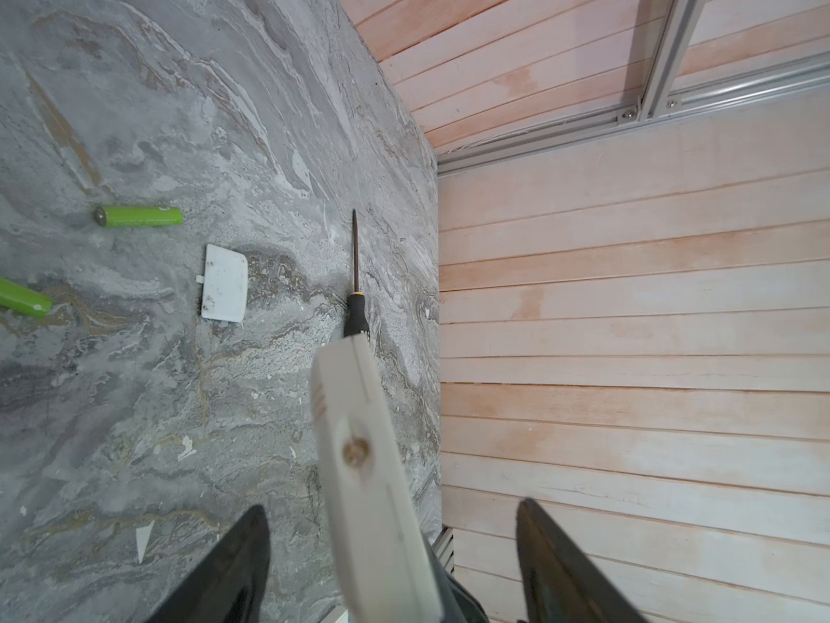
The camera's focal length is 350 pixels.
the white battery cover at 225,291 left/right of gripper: left
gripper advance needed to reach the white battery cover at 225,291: 17 cm
